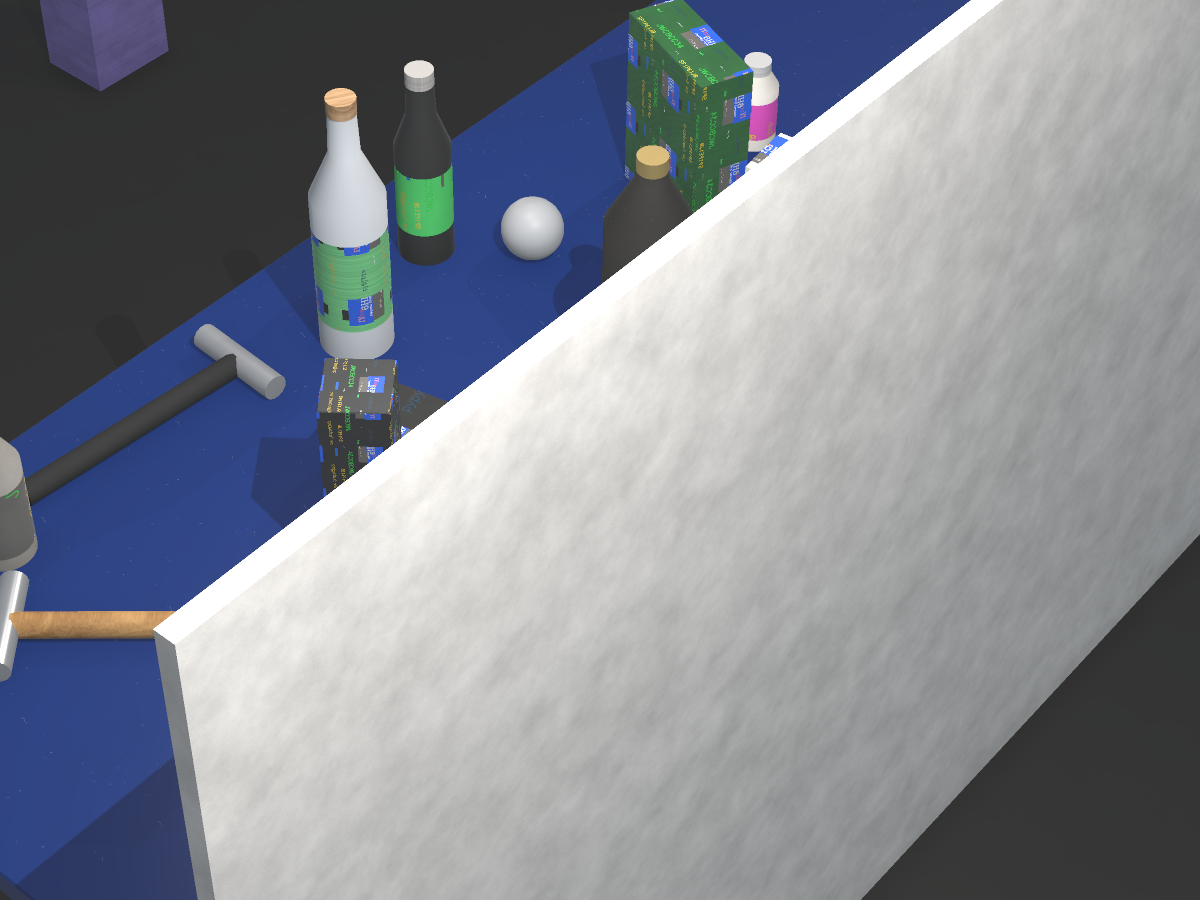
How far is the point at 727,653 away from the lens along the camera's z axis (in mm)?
2293

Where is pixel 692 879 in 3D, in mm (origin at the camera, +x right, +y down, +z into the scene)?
(92, 428, 2497)

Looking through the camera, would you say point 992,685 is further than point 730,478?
Yes

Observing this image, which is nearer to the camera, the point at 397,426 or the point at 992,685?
the point at 397,426

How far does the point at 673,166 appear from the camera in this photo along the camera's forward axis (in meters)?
2.635

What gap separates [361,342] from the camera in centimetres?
251.5

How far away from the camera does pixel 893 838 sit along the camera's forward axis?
2.963 m

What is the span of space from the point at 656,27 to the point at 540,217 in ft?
0.753

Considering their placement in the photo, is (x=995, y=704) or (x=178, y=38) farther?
(x=178, y=38)

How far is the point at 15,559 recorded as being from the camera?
7.596 ft

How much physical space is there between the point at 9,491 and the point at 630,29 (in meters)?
0.821

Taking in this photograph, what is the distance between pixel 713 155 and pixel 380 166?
4.800ft

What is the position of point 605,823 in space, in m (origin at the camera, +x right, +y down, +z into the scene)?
(0.005, 0.336, 2.255)

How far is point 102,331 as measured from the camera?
3.676 m

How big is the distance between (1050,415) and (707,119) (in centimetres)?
50.1

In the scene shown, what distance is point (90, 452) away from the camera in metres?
2.401

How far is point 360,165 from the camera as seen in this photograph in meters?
2.392
